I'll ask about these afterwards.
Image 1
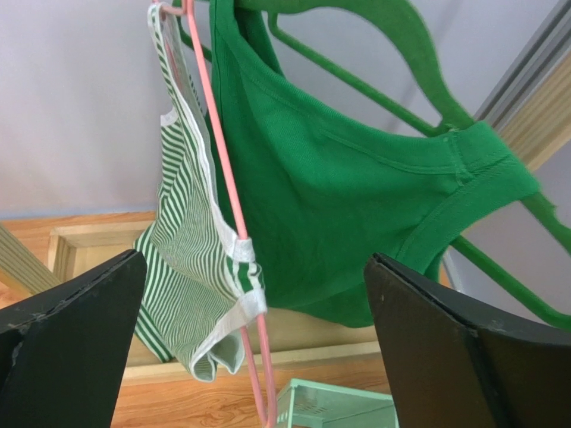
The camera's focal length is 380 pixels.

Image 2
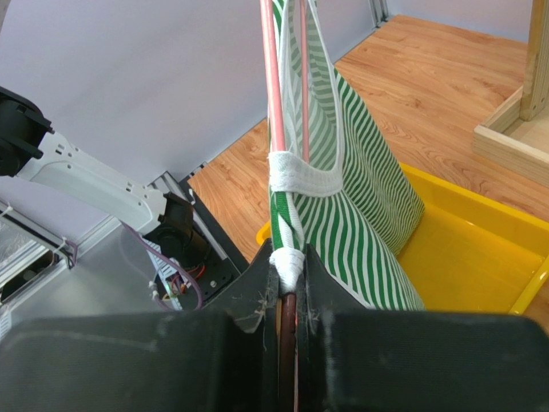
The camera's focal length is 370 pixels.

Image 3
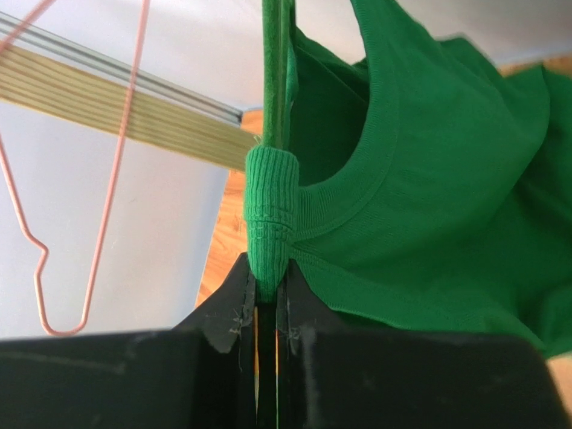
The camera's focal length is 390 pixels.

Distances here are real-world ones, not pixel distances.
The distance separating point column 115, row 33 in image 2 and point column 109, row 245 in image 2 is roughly 458 mm.
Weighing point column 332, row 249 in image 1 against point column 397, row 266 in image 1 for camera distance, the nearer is point column 397, row 266 in image 1.
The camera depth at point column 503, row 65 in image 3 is 454 mm.
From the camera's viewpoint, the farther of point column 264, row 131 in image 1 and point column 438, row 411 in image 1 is point column 264, row 131 in image 1.
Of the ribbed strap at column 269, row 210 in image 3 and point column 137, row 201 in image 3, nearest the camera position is the ribbed strap at column 269, row 210 in image 3.
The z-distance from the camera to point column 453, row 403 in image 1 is 84 mm.
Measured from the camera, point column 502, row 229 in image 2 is 495 mm away.
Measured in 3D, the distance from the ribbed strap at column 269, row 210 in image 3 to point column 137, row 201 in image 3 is 894 mm.
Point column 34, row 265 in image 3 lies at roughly 832 mm from the camera.
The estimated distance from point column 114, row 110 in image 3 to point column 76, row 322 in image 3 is 724 mm.
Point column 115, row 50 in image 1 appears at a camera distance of 415 mm.
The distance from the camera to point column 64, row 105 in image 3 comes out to 335 mm.
